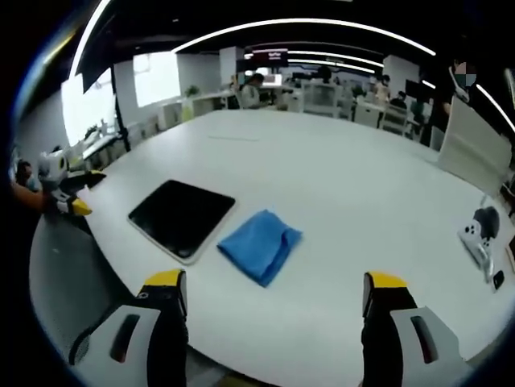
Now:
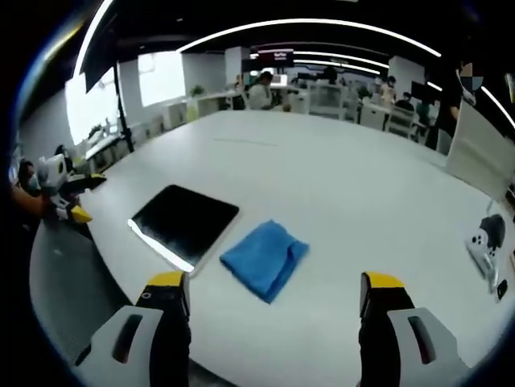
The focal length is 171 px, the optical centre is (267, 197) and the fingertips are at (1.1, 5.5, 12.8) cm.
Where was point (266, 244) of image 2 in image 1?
[261, 231]
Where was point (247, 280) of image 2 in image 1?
[243, 265]
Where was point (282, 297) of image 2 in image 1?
[277, 281]
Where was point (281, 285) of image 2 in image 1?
[276, 270]
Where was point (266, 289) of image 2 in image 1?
[261, 272]
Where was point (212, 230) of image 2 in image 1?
[210, 220]
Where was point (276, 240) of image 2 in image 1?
[270, 228]
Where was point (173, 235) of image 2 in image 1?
[171, 226]
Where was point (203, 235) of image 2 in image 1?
[201, 226]
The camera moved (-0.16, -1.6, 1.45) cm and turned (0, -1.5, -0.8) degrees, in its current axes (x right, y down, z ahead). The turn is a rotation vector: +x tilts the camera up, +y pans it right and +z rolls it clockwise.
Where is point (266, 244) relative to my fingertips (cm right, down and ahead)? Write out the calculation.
Match in image 1: (261, 231)
Lens distortion: small
With the camera's turn undone = (261, 231) rotated by (0, 1.5, 0.8) degrees = (265, 231)
Shift in y = 231 - 244 = -13 px
Pixels from centre = 231 - 197 = 34 px
Depth = (focal length * move down - pixels from centre * move ahead) / shift = (171 * (-1.6) - 34 * 1.45) / (-13) = (-273.6 - 49.3) / (-13) = -322.9 / (-13) = 24.8 cm
Right of the camera ≈ -0.1 cm
Down from the camera ≈ 7.1 cm
From the fingertips = (right, down, depth) - fingertips = (-0.1, 7.1, 24.8) - (1.1, 5.5, 12.8) = (-1.2, 1.6, 12.0) cm
Between the fingers? no
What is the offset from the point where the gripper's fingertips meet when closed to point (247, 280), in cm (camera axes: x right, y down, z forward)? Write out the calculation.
Match in image 1: (243, 265)
Lens distortion: too large to triangulate
Depth by eye ≈ 20.0 cm
Right of the camera ≈ -2.6 cm
Down from the camera ≈ 10.7 cm
From the fingertips = (right, down, depth) - fingertips = (-2.6, 10.7, 20.0) - (1.1, 5.5, 12.8) = (-3.7, 5.2, 7.2) cm
Between the fingers? no
